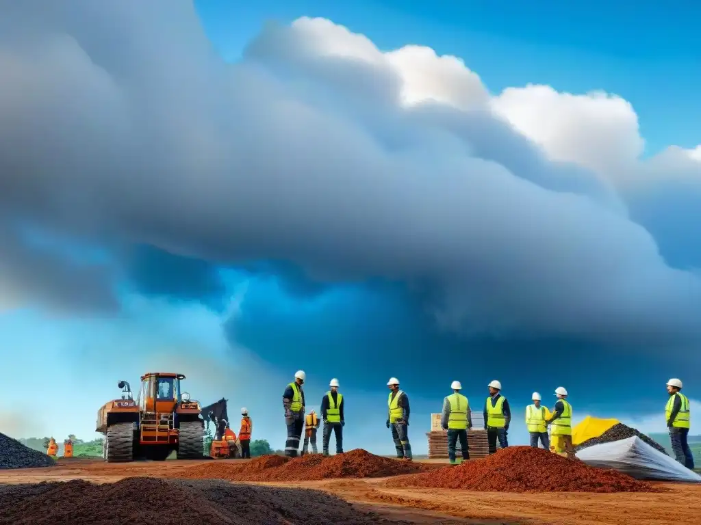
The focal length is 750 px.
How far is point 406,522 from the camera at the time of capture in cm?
986

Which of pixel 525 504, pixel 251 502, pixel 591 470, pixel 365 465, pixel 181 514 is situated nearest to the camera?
pixel 181 514

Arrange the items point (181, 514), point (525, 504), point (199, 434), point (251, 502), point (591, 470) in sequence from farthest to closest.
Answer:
1. point (199, 434)
2. point (591, 470)
3. point (525, 504)
4. point (251, 502)
5. point (181, 514)

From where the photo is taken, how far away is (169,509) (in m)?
8.23

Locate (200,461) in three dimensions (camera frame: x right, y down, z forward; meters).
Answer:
(-4.97, 6.62, 24.73)

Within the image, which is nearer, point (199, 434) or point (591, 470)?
point (591, 470)

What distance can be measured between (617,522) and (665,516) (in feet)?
3.49

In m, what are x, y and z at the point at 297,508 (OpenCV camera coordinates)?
(-0.71, 3.31, 10.00)

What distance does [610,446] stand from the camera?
1641 centimetres

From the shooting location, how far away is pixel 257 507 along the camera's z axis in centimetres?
965

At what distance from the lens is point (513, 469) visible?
14.4m

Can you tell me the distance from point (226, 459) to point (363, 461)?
8655 mm

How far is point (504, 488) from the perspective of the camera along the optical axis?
549 inches

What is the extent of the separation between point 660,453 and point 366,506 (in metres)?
8.09

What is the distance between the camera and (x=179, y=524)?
25.5ft

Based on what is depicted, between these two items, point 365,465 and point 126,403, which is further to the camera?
point 126,403

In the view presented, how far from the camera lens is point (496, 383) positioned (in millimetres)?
18766

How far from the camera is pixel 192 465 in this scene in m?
21.6

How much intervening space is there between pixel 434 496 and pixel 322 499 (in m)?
2.68

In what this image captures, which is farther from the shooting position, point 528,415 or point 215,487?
point 528,415

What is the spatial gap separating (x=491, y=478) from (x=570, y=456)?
421cm

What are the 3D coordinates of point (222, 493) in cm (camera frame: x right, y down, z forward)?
(-178, 321, 1037)

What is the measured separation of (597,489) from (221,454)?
53.9ft
